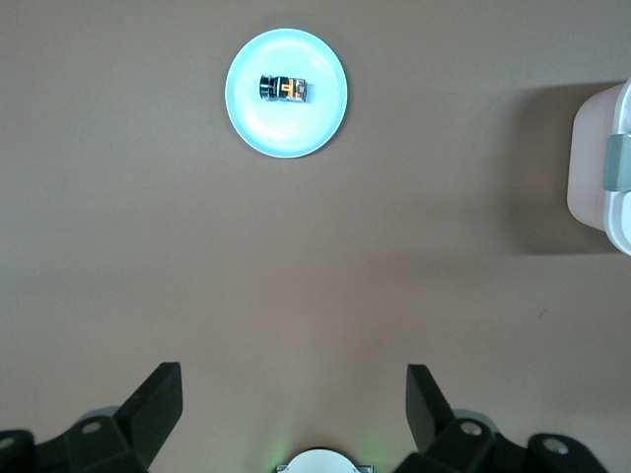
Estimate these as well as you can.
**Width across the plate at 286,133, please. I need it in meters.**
0.186 m

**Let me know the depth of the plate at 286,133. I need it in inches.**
23.4 in

